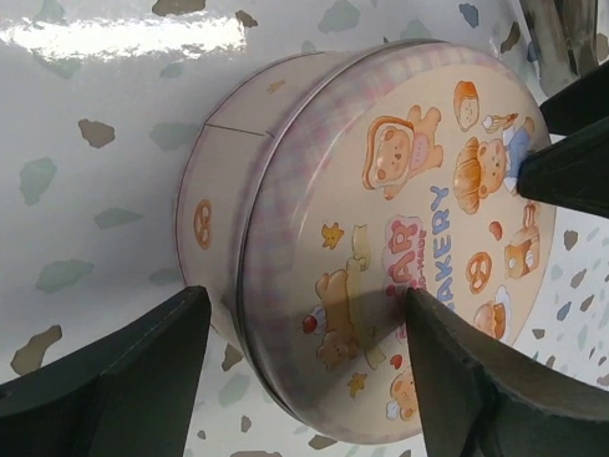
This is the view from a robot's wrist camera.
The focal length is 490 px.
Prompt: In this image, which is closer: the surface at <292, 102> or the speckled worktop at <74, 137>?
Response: the surface at <292, 102>

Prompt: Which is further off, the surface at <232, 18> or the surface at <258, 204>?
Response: the surface at <232, 18>

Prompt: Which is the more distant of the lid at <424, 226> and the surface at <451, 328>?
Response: the lid at <424, 226>

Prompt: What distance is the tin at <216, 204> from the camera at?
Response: 5.6in

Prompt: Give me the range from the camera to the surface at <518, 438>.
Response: 2.4in

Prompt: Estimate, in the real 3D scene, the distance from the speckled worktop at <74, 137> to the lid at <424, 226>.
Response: 4.4in

